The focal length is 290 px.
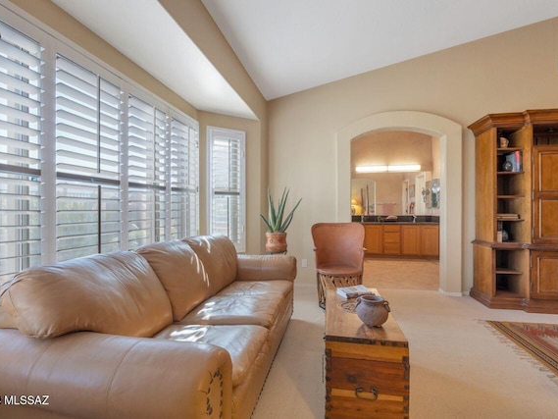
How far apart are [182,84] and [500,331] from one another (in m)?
3.92

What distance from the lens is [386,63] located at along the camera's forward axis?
13.4ft

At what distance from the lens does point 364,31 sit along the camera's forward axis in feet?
10.5

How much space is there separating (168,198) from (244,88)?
1571 millimetres

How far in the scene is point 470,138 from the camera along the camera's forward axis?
13.0 ft

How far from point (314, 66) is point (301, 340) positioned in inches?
126

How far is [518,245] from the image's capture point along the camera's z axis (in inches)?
133

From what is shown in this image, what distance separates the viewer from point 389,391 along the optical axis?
1459 millimetres

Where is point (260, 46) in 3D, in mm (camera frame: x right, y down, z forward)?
(-197, -1717, 3070)

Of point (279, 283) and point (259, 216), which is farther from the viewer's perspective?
point (259, 216)

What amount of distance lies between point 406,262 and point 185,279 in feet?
18.2

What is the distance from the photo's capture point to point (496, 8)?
3235mm

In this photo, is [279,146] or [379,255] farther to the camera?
[379,255]

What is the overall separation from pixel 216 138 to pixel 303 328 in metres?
2.56

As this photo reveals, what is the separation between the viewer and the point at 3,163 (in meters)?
1.47

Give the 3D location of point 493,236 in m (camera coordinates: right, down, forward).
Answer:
(2.56, 0.33, 3.47)

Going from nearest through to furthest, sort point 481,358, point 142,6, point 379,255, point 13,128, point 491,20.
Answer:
1. point 13,128
2. point 142,6
3. point 481,358
4. point 491,20
5. point 379,255

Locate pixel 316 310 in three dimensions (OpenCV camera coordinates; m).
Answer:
(0.42, 1.15, 3.32)

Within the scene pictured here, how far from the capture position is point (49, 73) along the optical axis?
1710 millimetres

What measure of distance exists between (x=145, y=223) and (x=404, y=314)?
2.86 m

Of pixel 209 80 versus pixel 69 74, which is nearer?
pixel 69 74

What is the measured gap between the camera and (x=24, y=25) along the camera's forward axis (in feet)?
5.12

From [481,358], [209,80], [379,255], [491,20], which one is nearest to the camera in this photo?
[481,358]
